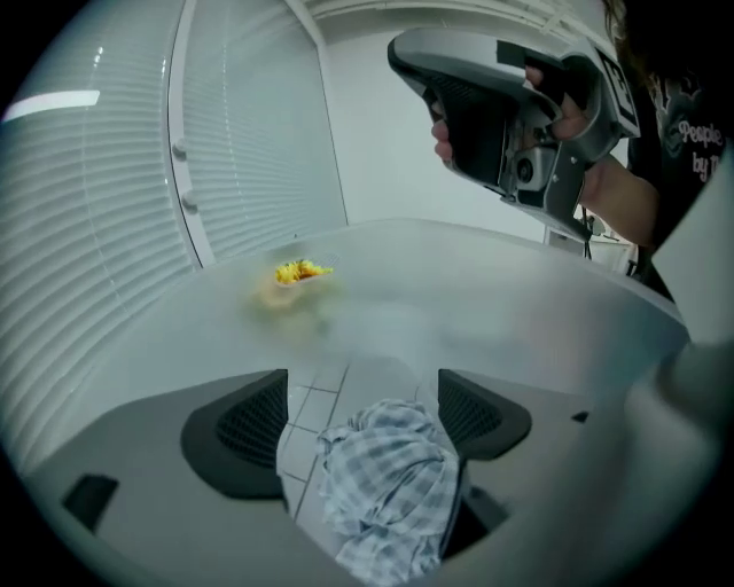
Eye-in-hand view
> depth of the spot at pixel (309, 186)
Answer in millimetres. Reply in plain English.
Seen from the camera, the spot at pixel (309, 186) lies at a depth of 700 mm.
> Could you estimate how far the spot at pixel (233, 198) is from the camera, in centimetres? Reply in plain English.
Measured from the camera, the spot at pixel (233, 198) is 32.7 cm away.
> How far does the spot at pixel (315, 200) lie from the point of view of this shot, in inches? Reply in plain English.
In this image, the depth of the spot at pixel (315, 200) is roughly 30.3 in.
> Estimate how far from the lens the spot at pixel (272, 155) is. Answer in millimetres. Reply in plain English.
The distance from the camera to the spot at pixel (272, 155) is 443 mm.
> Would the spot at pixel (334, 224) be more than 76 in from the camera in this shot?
No
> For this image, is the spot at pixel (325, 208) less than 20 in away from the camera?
No
